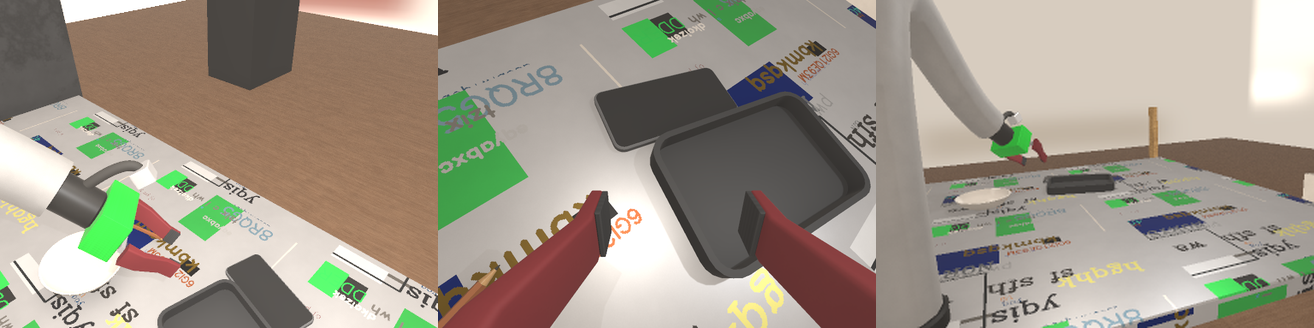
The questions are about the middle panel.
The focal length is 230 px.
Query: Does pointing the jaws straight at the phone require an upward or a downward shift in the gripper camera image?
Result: Up
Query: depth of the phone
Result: Approx. 0.237 meters
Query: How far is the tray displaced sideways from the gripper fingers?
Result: 0.087 meters to the right
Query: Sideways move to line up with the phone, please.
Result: 0.004 meters to the left
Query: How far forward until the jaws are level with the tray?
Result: Approx. 0.123 meters
